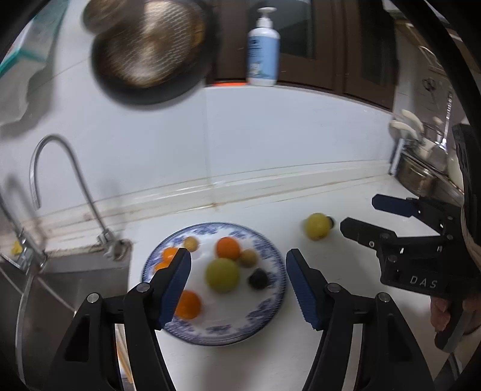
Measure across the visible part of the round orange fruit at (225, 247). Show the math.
Physical size: about 3.8 cm
Endpoints: (215, 245), (240, 250)
Size in pixels = sqrt((240 - 215)^2 + (250 - 245)^2) = 25 px
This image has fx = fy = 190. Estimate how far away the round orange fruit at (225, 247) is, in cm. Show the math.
Depth = focal length * physical size / size in pixels = 190 * 3.8 / 25 = 28.9 cm
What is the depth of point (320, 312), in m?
0.06
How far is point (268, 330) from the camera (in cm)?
19.4
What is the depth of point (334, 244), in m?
0.31
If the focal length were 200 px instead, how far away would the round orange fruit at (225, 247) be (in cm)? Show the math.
Depth = focal length * physical size / size in pixels = 200 * 3.8 / 25 = 30.4 cm
